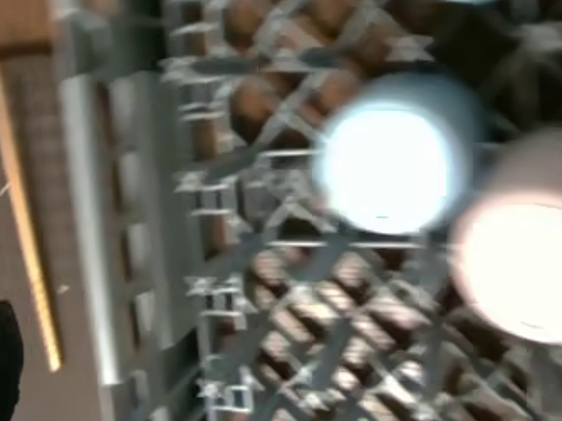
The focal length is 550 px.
1. Measured only along the gripper's pointing direction, how far away from the fingertips is the pale pink cup? Report lengths in centimetres.
8.0
2. Is the gripper's aim off the pale pink cup by no more than 4 centimetres? (Y/N)
N
